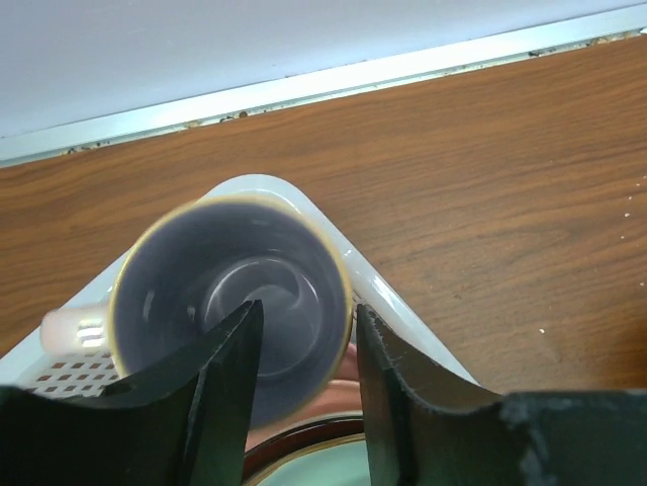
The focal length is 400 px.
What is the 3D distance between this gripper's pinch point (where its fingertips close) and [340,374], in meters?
0.116

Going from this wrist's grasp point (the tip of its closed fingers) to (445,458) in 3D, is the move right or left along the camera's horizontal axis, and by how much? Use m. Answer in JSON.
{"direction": "right", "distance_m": 0.023}

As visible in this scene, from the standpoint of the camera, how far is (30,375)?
0.211m

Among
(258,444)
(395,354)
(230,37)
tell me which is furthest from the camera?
(230,37)

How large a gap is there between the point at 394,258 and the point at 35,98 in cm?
31.0

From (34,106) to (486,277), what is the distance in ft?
1.273

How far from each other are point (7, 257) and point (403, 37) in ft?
1.228

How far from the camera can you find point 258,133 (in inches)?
12.89

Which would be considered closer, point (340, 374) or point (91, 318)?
point (91, 318)

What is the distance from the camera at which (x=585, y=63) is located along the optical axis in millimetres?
325

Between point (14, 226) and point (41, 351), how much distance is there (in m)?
0.178

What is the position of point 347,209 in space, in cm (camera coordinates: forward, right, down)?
(31.8, 1.4, -3.0)

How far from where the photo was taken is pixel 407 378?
0.260ft

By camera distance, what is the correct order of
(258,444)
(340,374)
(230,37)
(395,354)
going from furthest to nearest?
(230,37), (340,374), (258,444), (395,354)

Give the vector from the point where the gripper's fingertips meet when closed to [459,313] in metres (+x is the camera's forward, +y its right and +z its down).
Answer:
(0.157, 0.109, 0.028)

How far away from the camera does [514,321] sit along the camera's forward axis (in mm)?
303

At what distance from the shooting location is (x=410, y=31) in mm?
316

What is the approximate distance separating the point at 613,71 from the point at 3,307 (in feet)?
1.766

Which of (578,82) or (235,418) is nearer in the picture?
(235,418)

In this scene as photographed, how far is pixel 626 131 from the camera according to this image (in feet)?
1.040

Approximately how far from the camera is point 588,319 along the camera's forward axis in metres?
0.301

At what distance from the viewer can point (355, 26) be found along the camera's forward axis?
0.299 m

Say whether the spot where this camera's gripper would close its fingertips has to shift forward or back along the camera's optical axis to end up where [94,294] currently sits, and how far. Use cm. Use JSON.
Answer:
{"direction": "forward", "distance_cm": 5.5}

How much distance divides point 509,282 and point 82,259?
34.4cm

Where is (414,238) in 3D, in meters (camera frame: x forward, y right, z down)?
(0.313, 0.067, -0.006)

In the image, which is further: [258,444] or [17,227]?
[17,227]

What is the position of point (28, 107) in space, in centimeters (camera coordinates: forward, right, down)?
(31.7, -24.5, -11.2)
